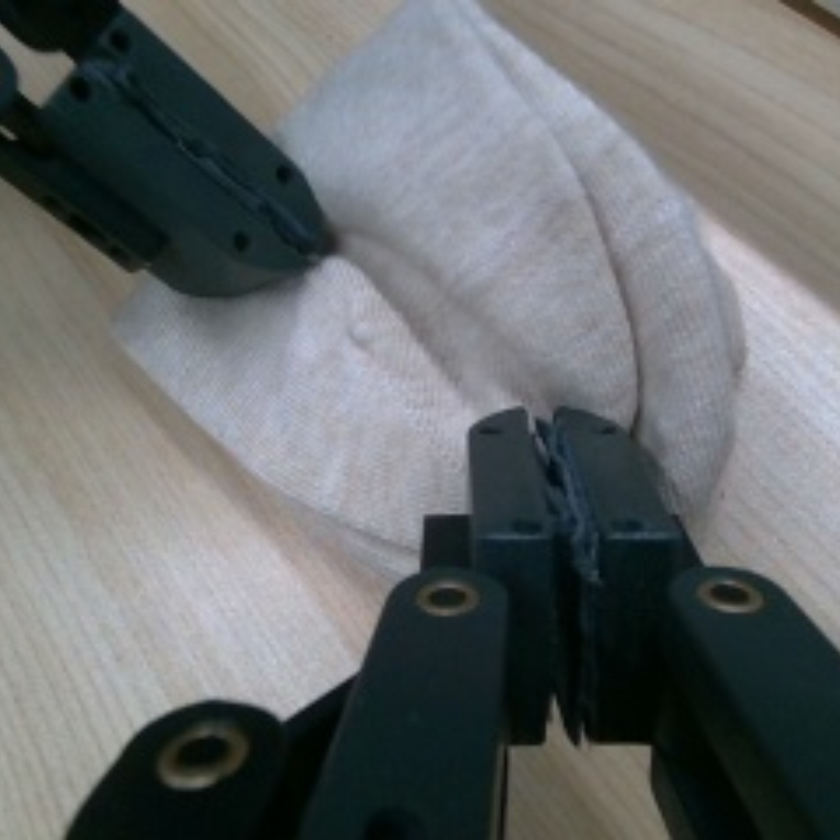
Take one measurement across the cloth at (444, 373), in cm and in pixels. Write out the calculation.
Physical size ≈ 6.7 cm
Edges: (313, 524), (639, 150)
Apparent size = √((639 − 313)² + (524 − 150)²) = 496 px
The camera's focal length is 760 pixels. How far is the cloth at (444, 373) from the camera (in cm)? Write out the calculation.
Distance = focal length × physical size ÷ apparent size = 760 × 6.7 ÷ 496 = 10.3 cm
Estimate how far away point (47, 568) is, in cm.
12.9
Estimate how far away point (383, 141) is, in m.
0.108
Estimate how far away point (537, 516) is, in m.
0.069
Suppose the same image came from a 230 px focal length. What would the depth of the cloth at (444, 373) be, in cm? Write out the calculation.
Distance = focal length × physical size ÷ apparent size = 230 × 6.7 ÷ 496 = 3.1 cm
